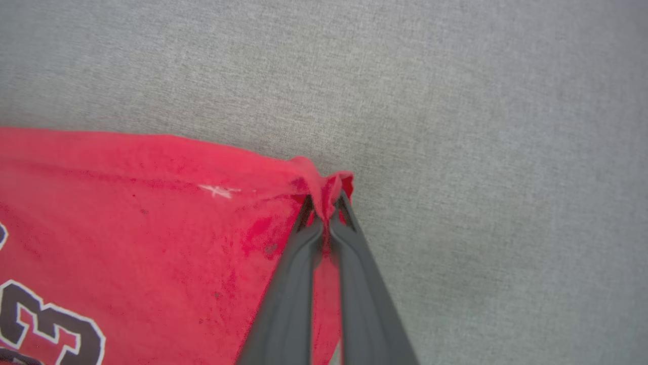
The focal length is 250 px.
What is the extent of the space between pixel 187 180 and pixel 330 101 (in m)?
0.101

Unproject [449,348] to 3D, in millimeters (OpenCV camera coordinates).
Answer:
(81, 108, 156)

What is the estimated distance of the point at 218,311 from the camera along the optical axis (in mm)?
152

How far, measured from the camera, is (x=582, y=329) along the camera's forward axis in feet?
0.527

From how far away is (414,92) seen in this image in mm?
164

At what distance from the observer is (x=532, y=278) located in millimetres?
160

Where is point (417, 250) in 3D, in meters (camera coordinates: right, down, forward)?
(0.060, 0.045, 0.157)

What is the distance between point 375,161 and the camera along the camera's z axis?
0.159 m

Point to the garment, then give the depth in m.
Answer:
[127,228], 0.151 m

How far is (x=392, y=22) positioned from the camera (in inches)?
6.64

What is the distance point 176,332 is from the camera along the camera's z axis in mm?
152

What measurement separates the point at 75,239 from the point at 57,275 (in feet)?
0.094

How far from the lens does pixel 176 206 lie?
0.151 meters

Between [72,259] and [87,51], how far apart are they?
0.138m

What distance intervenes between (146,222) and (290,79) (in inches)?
5.03
